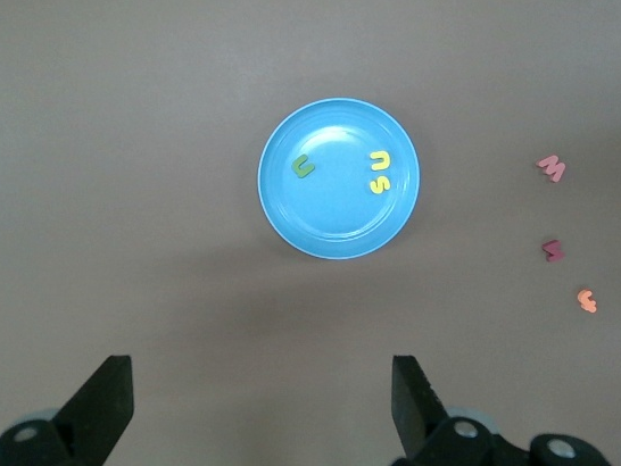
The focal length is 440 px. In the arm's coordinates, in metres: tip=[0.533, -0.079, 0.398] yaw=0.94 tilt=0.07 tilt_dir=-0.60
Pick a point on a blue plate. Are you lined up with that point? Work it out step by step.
Blue plate: at (339, 164)
Going straight down, the gripper lands at: (282, 198)
Gap right in the image ≈ 0.072 m
Gap up in the image ≈ 0.040 m
Image right, in the arm's axes = (cos(yaw), sin(yaw)) = (cos(0.94), sin(0.94)) = (0.590, 0.808)
Image up, in the arm's axes = (-sin(yaw), cos(yaw)) = (-0.808, 0.590)
Move = gap right × image right + gap up × image up = 0.072 × (0.590, 0.808) + 0.040 × (-0.808, 0.590) = (0.010, 0.082) m
Goal = tip + move = (0.533, -0.079) + (0.010, 0.082) = (0.543, 0.003) m
Length of the move = √(0.010² + 0.082²) = 0.083 m
Lined up (within 0.02 m)? 0.083 ≥ 0.02, so no
